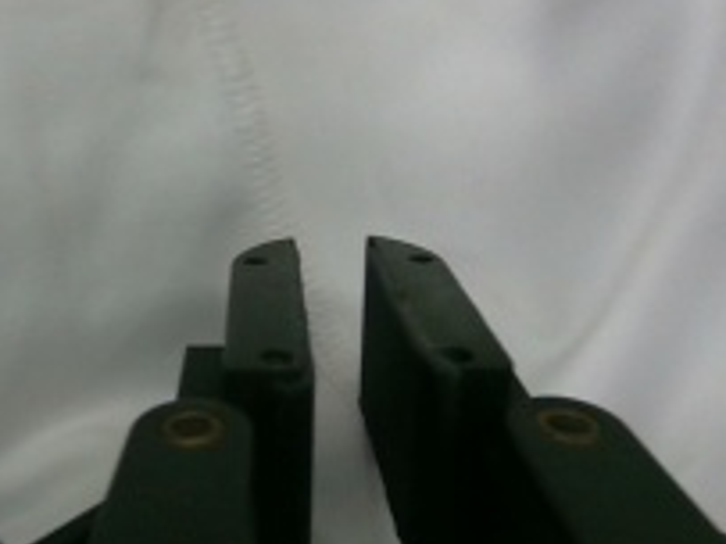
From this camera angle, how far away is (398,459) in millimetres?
87

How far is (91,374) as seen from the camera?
0.377 feet

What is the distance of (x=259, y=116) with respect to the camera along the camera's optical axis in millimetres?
133

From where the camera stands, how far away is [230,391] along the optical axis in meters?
0.076

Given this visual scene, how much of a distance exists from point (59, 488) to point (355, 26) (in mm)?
101

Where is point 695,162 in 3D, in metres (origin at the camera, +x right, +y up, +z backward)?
(0.065, 0.022, -0.161)

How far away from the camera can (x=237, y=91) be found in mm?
131

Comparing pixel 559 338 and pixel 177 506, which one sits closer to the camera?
pixel 177 506

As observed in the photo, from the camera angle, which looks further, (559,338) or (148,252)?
(559,338)

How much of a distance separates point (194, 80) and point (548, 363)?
0.078 meters

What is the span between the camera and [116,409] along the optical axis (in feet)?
0.383

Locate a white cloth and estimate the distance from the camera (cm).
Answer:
(588, 144), 15.4 cm

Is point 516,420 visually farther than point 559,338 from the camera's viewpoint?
No

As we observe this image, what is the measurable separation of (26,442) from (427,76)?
98 millimetres

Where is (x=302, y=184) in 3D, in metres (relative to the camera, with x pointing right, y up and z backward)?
(-0.011, 0.015, -0.135)

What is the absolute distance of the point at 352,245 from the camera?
0.136 meters

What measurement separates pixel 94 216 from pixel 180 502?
0.067m

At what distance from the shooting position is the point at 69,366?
112 millimetres
